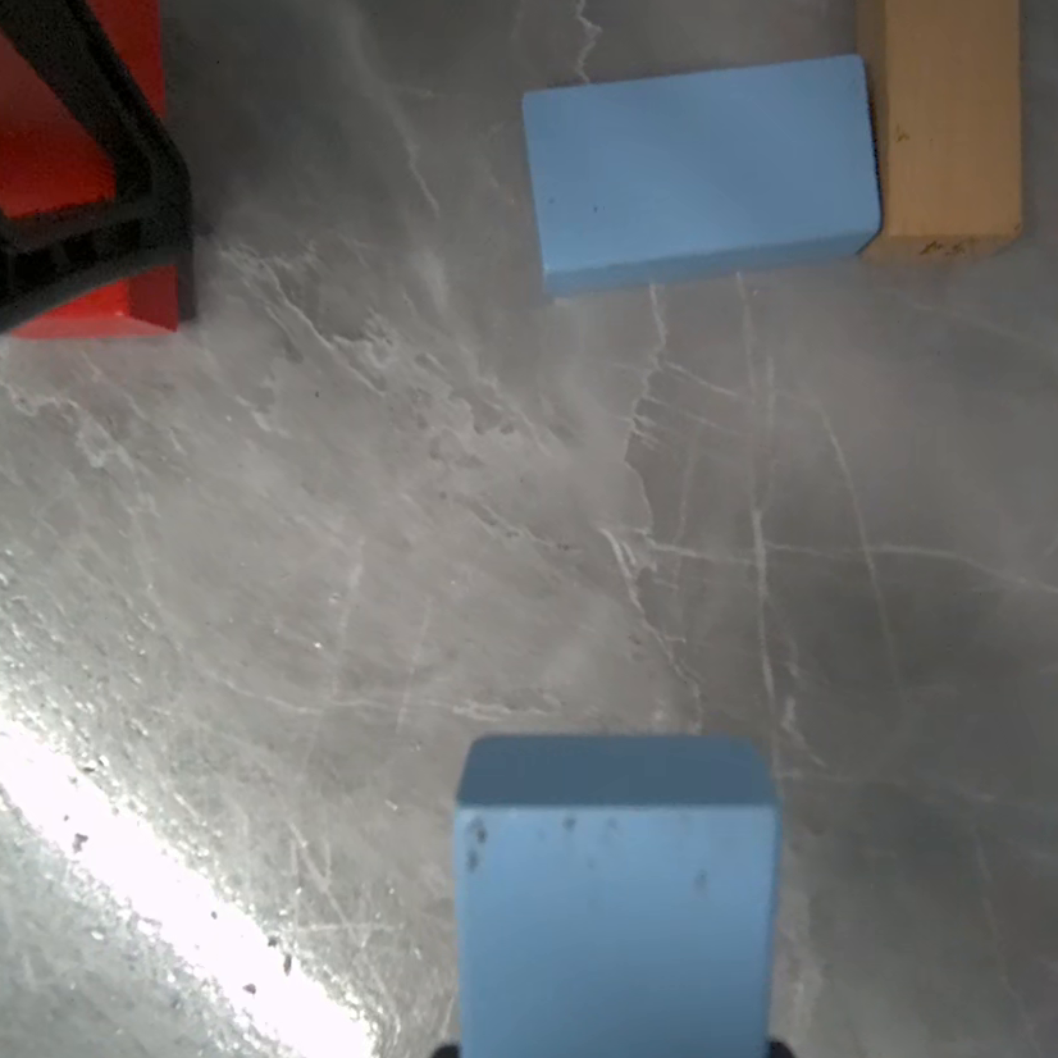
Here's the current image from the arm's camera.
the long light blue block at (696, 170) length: 6 cm
